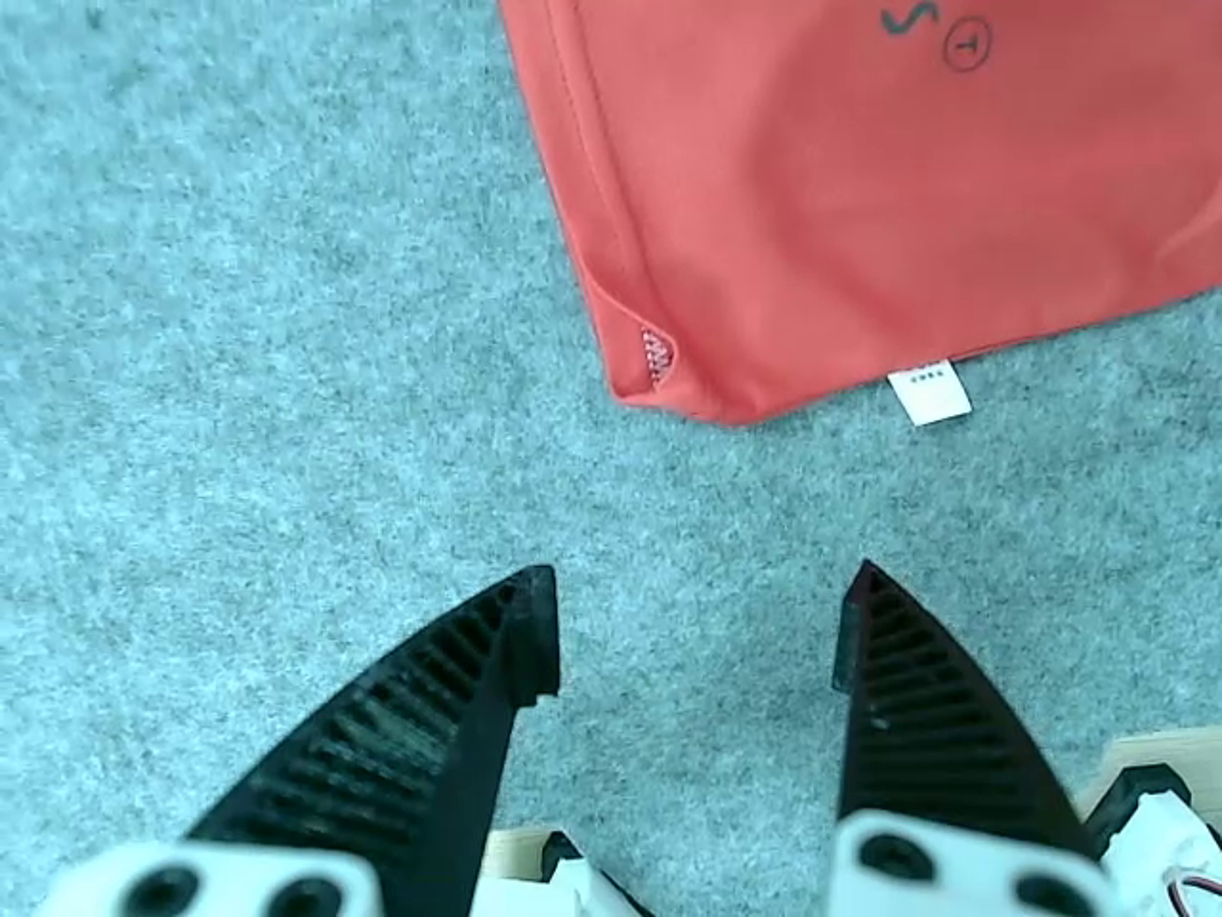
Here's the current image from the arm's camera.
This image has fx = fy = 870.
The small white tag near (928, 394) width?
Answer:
0.6 in
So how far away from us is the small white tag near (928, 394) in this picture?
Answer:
8.7 in
